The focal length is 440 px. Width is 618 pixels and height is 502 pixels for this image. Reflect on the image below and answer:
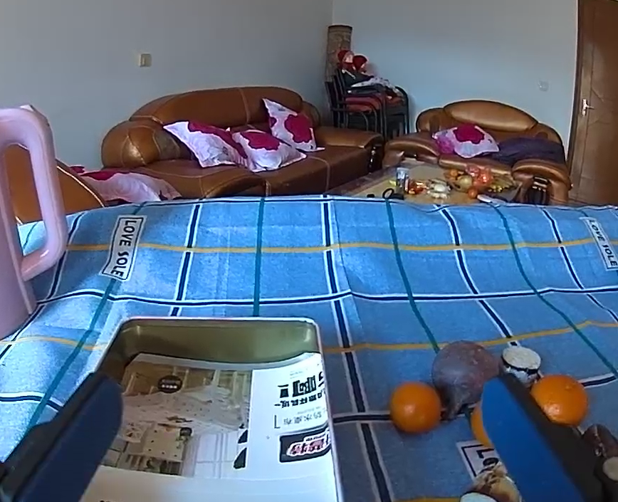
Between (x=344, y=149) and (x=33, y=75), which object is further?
(x=344, y=149)

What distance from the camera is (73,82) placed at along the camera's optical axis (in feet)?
6.950

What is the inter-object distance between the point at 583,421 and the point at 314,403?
0.675 ft

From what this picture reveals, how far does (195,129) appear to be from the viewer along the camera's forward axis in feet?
7.776

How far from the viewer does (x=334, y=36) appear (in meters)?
4.309

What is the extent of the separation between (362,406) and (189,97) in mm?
2798

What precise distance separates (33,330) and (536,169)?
3383mm

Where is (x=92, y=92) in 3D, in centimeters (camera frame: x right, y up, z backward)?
(-128.7, 95.3, -225.3)

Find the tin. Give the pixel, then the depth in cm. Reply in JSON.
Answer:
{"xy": [227, 450], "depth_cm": 25.2}

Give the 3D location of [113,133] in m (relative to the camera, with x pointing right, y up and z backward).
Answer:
(-1.174, 0.710, -2.371)

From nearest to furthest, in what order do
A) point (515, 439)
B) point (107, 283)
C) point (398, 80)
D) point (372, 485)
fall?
point (515, 439)
point (372, 485)
point (107, 283)
point (398, 80)

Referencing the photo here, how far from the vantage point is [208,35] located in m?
2.930

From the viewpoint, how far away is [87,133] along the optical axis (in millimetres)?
2301

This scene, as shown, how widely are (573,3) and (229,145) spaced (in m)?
3.564

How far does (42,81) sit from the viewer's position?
193.9 centimetres

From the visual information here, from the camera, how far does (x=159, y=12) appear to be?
249.5cm

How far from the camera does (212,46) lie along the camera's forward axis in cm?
299.3

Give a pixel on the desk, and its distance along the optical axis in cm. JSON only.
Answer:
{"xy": [384, 265], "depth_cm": 46.7}

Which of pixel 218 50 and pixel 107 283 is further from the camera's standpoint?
pixel 218 50
